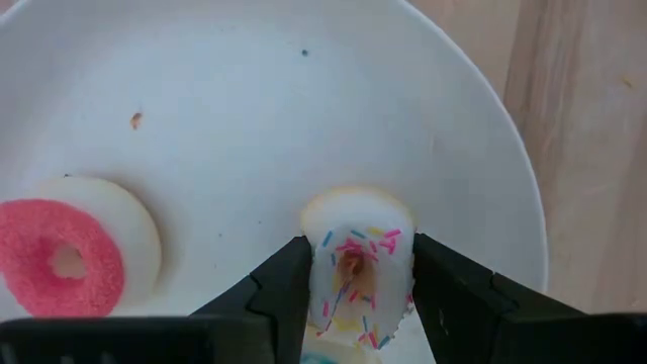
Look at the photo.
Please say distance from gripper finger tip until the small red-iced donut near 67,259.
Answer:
9.4 cm
